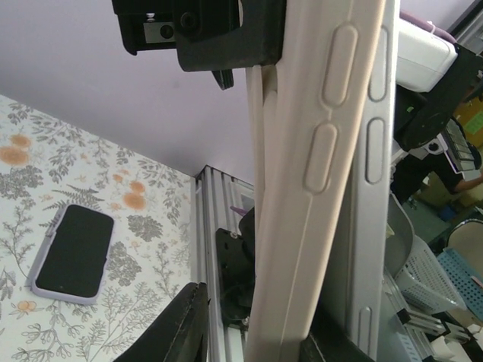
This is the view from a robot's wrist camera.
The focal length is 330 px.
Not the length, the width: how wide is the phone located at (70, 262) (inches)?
3.1in
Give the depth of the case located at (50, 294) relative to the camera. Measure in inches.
14.8in
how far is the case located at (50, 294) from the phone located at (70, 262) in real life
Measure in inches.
1.8in
